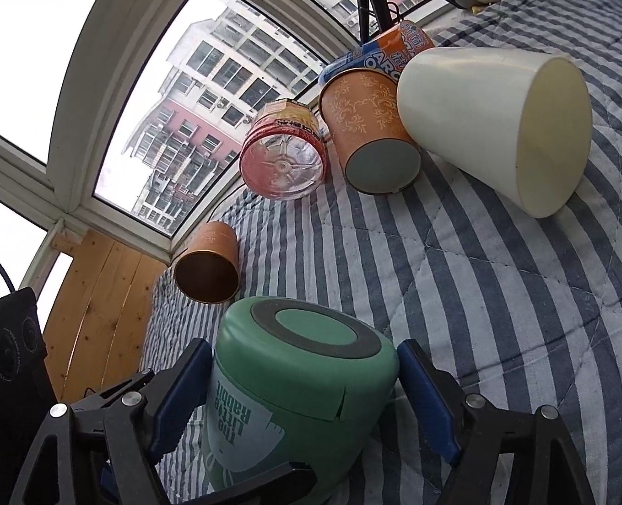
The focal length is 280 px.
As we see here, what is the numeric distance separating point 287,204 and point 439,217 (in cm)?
18.6

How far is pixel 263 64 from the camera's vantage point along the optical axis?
1.407ft

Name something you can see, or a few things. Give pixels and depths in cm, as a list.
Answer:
- blue-orange packet (375,56): 20.5 cm

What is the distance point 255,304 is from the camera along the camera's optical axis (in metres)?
0.11

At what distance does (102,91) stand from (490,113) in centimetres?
58.1

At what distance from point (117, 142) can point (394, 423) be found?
72.0 cm

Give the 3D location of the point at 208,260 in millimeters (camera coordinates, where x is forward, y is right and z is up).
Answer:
(298, -114, -8)

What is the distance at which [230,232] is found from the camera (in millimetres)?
338

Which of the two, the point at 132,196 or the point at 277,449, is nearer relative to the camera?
the point at 277,449

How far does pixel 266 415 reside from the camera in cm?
7.8

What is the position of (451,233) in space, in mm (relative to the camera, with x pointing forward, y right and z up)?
(145, 79, 12)

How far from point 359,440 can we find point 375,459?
42mm

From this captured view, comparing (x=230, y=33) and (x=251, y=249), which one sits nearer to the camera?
(x=251, y=249)

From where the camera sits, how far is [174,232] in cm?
77.2

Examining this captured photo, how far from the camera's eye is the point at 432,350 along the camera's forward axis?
12.3cm

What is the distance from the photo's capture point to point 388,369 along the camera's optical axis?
0.09 m

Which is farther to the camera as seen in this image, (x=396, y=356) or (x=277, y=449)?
(x=396, y=356)

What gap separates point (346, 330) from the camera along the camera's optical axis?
4.44 inches
